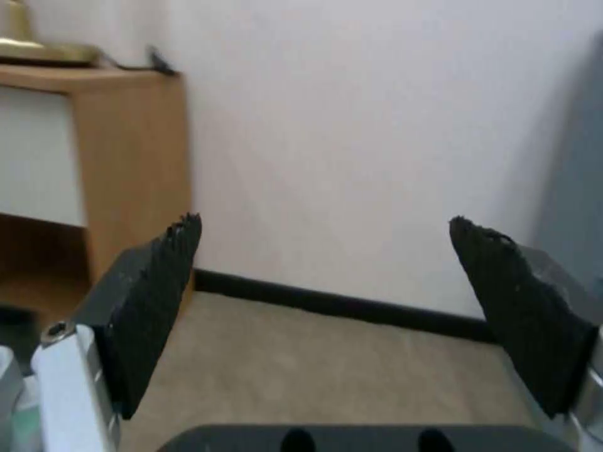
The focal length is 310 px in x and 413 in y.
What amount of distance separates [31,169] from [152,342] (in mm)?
520

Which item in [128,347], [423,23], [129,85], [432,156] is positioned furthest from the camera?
[432,156]

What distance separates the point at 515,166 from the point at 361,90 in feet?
1.211

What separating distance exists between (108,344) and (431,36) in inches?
28.37

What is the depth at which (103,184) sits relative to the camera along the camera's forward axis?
0.486m

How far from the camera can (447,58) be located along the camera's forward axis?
64.2cm

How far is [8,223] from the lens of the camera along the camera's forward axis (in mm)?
701

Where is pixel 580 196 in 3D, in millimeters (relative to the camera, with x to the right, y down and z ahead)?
(526, -43, 574)

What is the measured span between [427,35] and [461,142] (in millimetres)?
191

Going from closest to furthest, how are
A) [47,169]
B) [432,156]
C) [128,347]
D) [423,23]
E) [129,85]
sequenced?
[128,347] → [47,169] → [129,85] → [423,23] → [432,156]

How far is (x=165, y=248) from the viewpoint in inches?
3.79

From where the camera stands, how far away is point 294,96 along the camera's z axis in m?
0.704

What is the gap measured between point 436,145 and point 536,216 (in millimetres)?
264

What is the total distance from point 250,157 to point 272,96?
12.4cm

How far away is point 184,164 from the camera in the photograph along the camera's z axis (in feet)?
2.412

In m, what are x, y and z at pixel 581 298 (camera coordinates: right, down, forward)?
(0.071, 0.014, 0.077)

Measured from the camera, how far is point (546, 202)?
661 mm

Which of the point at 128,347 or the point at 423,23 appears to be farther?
the point at 423,23

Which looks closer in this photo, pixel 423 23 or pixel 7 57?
pixel 7 57

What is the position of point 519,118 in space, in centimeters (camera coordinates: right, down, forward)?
(46.8, -17.4, 65.3)

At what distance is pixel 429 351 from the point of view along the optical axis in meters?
0.764

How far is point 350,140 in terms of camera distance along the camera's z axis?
714 millimetres

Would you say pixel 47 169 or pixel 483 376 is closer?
pixel 47 169
